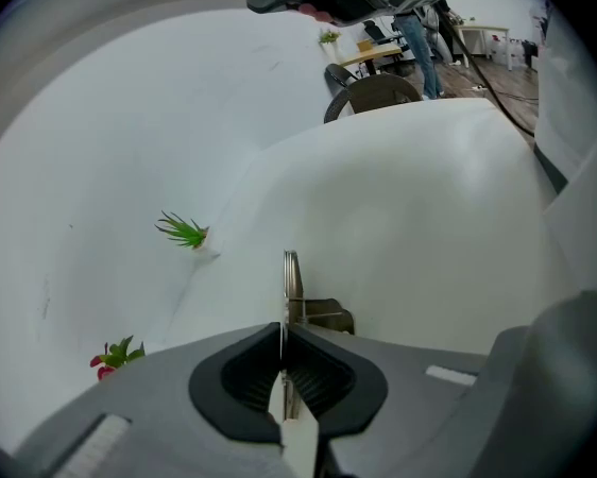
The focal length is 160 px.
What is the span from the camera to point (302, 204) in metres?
0.246

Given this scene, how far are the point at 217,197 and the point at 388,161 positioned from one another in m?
0.383

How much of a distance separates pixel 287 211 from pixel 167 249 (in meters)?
0.278

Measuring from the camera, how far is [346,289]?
150 mm

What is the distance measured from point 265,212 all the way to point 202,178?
21.3 cm

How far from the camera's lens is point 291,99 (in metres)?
0.610

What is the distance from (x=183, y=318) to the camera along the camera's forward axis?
0.260 metres

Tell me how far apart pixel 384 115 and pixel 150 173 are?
502mm

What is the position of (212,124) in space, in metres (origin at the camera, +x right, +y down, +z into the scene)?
(-0.224, -0.315, 0.349)

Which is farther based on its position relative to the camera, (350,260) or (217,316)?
(217,316)

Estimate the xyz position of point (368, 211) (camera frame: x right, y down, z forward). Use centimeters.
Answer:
(8.2, -3.2, 18.2)

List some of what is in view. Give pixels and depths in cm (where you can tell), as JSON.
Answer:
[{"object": "utensil", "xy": [291, 278]}, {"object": "white table", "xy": [423, 222], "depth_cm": 14.4}]

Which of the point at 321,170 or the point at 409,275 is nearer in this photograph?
the point at 409,275

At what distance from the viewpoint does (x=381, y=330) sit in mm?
117

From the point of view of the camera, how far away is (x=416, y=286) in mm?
121

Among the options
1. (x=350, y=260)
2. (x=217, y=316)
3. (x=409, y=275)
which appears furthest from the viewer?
(x=217, y=316)

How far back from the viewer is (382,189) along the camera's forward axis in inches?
7.38

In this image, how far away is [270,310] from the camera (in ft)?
0.588
